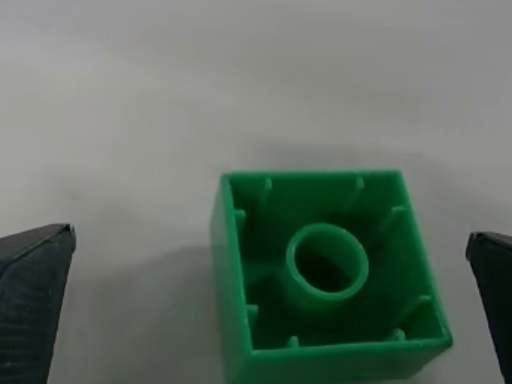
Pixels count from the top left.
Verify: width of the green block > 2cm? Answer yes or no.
Yes
